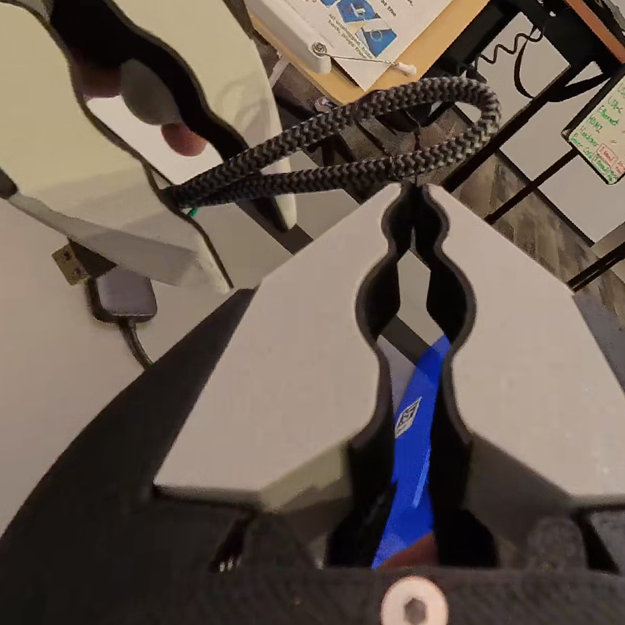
The spot at <503, 497> sits 6.9 centimetres from the camera.
The spot at <147, 519> has a depth from the camera of 6.9 centimetres.
From the viewpoint of this photo, the spot at <322, 22> is 43.9 centimetres away.
Relative to the camera, the spot at <20, 397> sits at a depth of 34.5 centimetres.
The spot at <186, 605> has a depth from the camera of 5.7 centimetres.
The spot at <307, 257> and the spot at <147, 519> sit about 5.2 centimetres from each other.
